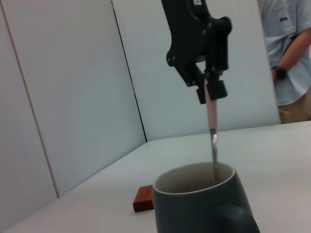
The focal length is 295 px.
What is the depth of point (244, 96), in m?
0.796
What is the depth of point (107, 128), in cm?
78.7
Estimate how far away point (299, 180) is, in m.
0.419
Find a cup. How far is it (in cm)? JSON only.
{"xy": [194, 209], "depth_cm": 23.9}
